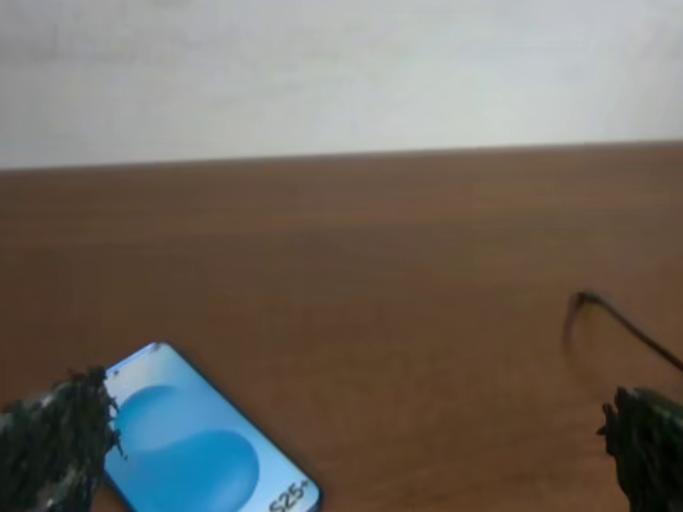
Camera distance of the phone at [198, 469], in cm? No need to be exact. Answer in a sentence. The distance from the camera to the phone at [198, 469] comes out to 30 cm.
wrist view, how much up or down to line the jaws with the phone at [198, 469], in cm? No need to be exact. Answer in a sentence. In the eye-in-hand camera, the up/down gap between the gripper's aim and the phone at [198, 469] is 18 cm down.
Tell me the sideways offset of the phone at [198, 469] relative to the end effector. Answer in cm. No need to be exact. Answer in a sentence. For the fingers to line up with the phone at [198, 469], the hand should shift 9 cm to the left.
